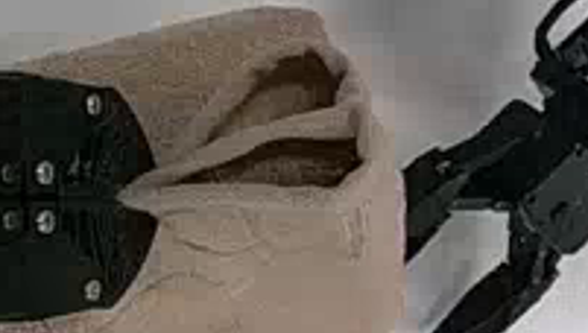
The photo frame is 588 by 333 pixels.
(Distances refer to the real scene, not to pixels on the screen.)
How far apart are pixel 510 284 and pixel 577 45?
149 millimetres

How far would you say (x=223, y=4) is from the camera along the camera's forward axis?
0.327 meters

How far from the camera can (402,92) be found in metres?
0.383

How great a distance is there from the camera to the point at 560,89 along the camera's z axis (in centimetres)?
32.8

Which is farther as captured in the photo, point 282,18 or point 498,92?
point 498,92

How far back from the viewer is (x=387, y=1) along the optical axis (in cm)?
37.1

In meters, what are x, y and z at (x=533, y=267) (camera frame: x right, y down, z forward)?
(0.145, 0.061, 0.367)

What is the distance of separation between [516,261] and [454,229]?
0.053 meters

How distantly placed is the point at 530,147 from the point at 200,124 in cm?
16.4

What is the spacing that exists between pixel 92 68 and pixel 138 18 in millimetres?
38

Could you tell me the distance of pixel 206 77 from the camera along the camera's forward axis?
0.310 metres

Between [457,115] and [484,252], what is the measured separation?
101mm

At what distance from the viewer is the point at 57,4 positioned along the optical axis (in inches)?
11.50

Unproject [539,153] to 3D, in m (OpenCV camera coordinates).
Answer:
(0.125, -0.007, 0.310)

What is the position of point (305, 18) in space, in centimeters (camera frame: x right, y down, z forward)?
(0.7, -7.6, 33.2)

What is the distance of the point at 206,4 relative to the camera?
322 mm

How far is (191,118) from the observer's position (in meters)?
0.306

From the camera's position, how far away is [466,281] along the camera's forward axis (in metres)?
0.427

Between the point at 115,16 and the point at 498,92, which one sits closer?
the point at 115,16
